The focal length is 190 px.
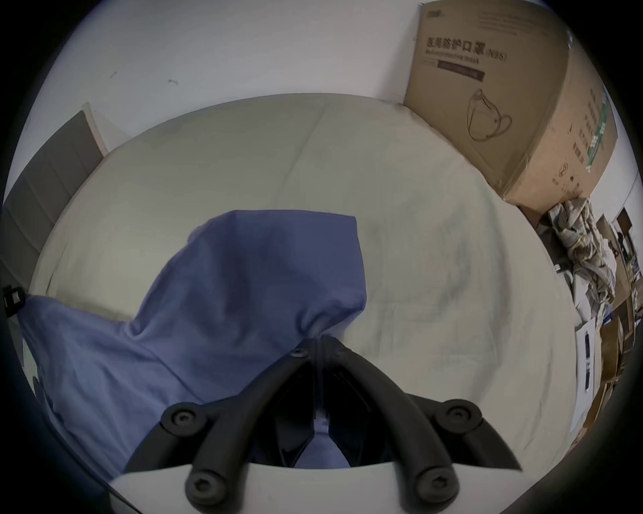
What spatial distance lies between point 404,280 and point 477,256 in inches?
4.23

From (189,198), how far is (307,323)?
20.4 centimetres

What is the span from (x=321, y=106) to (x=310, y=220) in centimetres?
43.7

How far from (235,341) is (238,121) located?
446 mm

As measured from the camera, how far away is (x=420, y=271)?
15.3cm

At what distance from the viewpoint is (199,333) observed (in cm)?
11.5

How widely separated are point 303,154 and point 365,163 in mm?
87

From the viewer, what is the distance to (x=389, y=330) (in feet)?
0.416

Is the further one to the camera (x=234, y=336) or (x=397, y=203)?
(x=397, y=203)

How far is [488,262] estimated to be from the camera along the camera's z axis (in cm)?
16.2

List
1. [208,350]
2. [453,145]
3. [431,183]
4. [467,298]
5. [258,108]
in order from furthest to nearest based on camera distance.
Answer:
[258,108]
[453,145]
[431,183]
[467,298]
[208,350]

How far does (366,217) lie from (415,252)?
5.9cm

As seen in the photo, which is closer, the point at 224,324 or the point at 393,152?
the point at 224,324

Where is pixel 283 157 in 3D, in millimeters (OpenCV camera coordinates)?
(-53, -138, 236)

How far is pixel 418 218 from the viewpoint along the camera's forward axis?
0.188m

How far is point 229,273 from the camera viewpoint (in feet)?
0.467

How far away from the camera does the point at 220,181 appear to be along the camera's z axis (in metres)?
0.207

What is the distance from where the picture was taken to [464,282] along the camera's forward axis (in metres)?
0.148

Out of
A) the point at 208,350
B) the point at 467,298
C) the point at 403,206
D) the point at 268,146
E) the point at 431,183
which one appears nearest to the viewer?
the point at 208,350

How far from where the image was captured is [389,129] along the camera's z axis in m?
0.333

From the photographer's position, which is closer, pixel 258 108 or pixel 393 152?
pixel 393 152

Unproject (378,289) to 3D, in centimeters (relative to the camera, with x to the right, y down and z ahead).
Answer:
(4.4, 2.5, 14.3)

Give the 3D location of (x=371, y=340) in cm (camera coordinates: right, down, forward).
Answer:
(3.5, 5.8, 12.3)
